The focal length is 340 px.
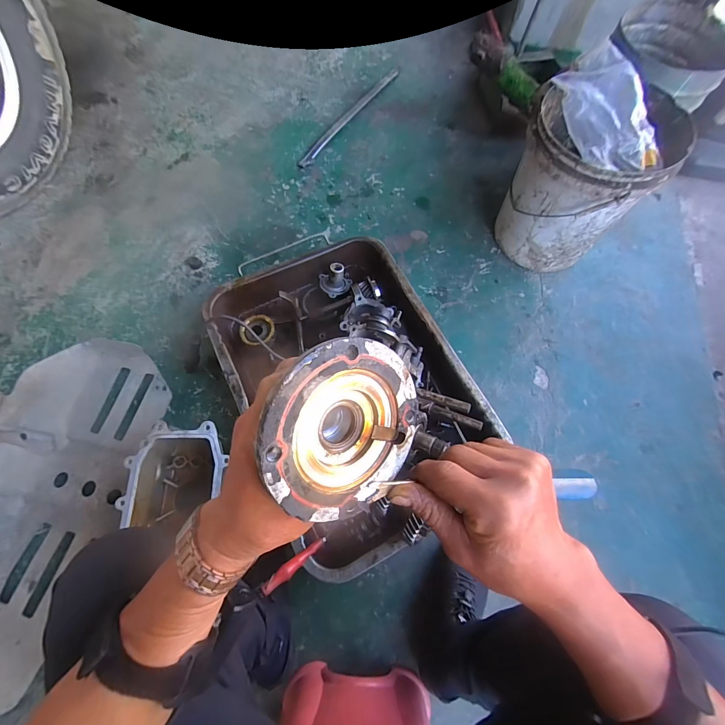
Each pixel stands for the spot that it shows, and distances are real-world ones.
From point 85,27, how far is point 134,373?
4.527 ft

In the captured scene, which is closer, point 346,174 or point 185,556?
point 185,556

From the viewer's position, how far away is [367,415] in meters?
0.227

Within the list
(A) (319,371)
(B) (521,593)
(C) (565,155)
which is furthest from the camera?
(C) (565,155)

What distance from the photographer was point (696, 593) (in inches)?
25.41

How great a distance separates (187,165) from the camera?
3.274 ft

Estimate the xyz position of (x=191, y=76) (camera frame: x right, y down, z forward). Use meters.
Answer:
(-0.576, -0.962, 1.138)

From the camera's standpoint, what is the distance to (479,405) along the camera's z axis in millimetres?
668

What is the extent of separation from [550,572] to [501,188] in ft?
3.271

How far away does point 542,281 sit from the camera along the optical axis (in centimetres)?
88.1

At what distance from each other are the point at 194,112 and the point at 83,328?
2.520 ft

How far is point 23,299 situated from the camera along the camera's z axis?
32.81 inches

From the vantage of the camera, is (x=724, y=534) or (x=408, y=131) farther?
(x=408, y=131)

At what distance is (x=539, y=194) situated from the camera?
715 millimetres

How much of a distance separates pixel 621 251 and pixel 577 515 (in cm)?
69.8

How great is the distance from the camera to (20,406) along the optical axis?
27.46 inches

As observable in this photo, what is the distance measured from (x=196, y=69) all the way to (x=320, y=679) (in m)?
1.701

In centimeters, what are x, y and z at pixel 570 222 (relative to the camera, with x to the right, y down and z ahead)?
(44.1, -29.7, 71.9)

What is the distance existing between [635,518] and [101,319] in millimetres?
1283

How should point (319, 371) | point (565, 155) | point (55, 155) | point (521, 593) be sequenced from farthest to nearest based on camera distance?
point (55, 155)
point (565, 155)
point (521, 593)
point (319, 371)

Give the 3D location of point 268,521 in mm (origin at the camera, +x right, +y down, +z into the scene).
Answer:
(-58, 98, 208)

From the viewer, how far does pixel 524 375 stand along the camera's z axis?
79.7cm

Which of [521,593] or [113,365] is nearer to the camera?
[521,593]
